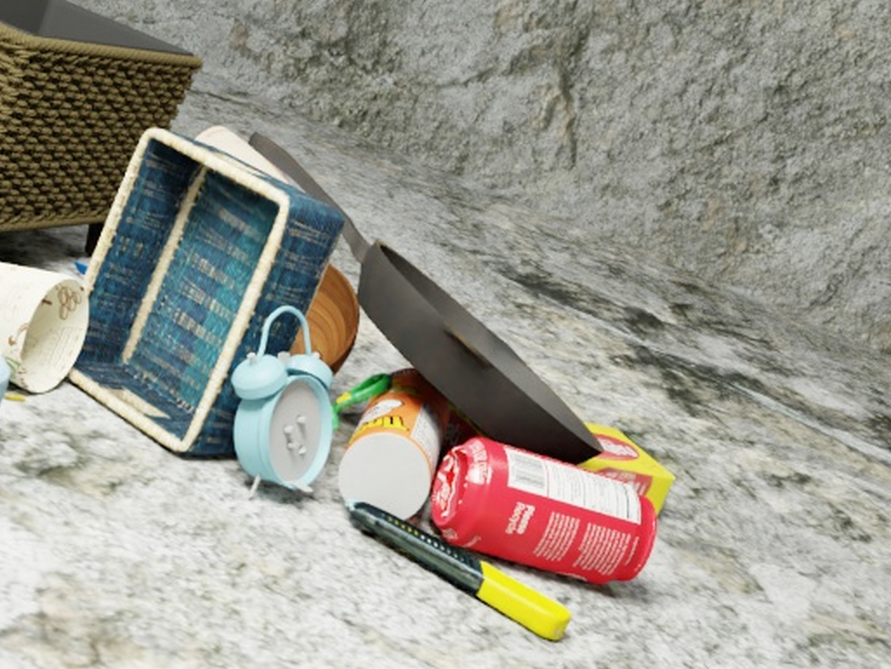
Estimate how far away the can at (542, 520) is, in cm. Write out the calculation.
Opposite edges: (431, 481), (653, 547)
True span across the view ≈ 15.8 cm
Span in the image = sqrt((653 - 431)^2 + (547 - 481)^2) = 232 px
Focal length ≈ 1590 px
Depth = focal length * true span / span in the image = 1590 * 15.8 / 232 = 108.3 cm
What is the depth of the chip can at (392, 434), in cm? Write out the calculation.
Opposite edges: (402, 369), (402, 519)
True span across the view ≈ 10.9 cm
Span in the image = 519 - 369 = 150 px
Depth = focal length * true span / span in the image = 1590 * 10.9 / 150 = 115.5 cm
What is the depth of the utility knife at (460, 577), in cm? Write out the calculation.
Opposite edges: (350, 505), (566, 630)
True span across the view ≈ 15.9 cm
Span in the image = sqrt((566 - 350)^2 + (630 - 505)^2) = 250 px
Depth = focal length * true span / span in the image = 1590 * 15.9 / 250 = 101.1 cm
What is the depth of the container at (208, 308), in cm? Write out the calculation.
Opposite edges: (252, 167), (132, 423)
True span across the view ≈ 19.4 cm
Span in the image = sqrt((252 - 132)^2 + (423 - 167)^2) = 283 px
Depth = focal length * true span / span in the image = 1590 * 19.4 / 283 = 109.0 cm
